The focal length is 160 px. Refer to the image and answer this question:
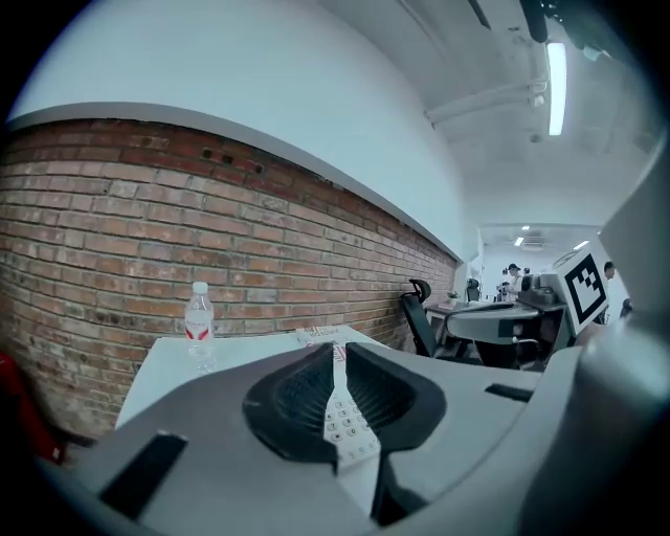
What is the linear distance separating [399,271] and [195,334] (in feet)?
3.84

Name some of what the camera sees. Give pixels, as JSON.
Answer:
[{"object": "keypad", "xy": [344, 425]}]

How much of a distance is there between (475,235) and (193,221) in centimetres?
392.4

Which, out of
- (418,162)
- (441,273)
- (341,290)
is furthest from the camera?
(441,273)

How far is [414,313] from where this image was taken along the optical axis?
3.046ft

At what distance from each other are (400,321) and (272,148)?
137.4cm

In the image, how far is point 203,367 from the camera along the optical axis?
268 mm

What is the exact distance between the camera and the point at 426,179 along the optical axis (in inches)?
42.97

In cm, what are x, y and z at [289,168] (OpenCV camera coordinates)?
(-19.4, -41.0, 57.3)

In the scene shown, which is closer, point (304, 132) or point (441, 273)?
point (304, 132)

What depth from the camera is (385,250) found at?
3.293ft

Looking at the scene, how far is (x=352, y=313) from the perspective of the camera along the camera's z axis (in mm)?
853

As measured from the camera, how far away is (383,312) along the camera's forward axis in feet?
3.42

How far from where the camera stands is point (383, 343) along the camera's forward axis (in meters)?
1.09

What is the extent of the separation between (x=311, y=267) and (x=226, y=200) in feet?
1.37

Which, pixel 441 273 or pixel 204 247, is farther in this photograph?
pixel 441 273

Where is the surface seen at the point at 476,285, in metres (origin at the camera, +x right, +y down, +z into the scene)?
(2.541, 0.323, 2.310)

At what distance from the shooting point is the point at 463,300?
7.444ft
